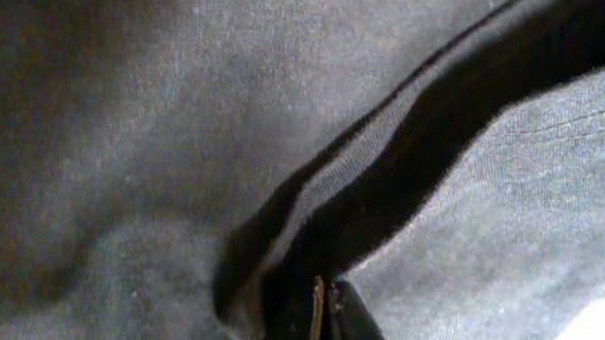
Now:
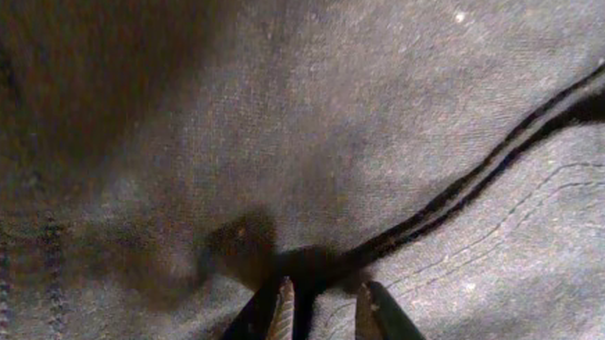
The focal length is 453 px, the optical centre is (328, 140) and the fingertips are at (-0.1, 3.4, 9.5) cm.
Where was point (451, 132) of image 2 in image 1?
[350, 64]
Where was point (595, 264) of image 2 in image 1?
[506, 216]
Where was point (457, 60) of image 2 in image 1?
out of view
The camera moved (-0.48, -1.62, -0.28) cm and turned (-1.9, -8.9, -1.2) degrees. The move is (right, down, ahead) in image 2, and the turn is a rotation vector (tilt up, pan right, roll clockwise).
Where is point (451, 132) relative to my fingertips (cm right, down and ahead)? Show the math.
Same point in image 1: (350, 64)
Lens distortion: small
With the camera's turn undone = (350, 64) rotated by (1.9, 8.9, 1.2) degrees = (424, 48)
Shift in y = 48 − 132 = -84 px
Pixels from centre = 48 − 140 = -92 px
Depth = (focal length × move down − pixels from centre × move ahead) / shift = (453 × (-1.62) − (-92) × (-0.28)) / (-84) = (-733.86 − 25.76) / (-84) = -759.62 / (-84) = 9.0 cm
Right of the camera = (x − centre x) × depth / focal length = (451 − 328) × 9.0 / 453 = 2.4 cm
Down from the camera = (y − centre y) × depth / focal length = (132 − 140) × 9.0 / 453 = -0.2 cm
From the fingertips = (right, down, depth) − fingertips = (2.4, -0.2, 9.0) − (-0.1, 3.4, 9.5) = (2.5, -3.6, -0.5) cm
If I closed now, would that point be between the fingertips? no
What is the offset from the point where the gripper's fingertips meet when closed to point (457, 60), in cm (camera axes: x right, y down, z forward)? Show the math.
Same point in image 1: out of view, so can't triangulate
Depth by eye ≈ 8.0 cm
Right of the camera = (x − centre x) × depth / focal length = (457 − 328) × 8.0 / 453 = 2.3 cm
Down from the camera = (y − centre y) × depth / focal length = (60 − 140) × 8.0 / 453 = -1.4 cm
From the fingertips = (right, down, depth) − fingertips = (2.3, -1.4, 8.0) − (-0.1, 3.4, 9.5) = (2.4, -4.8, -1.5) cm
If I closed now, would that point be between the fingertips? no
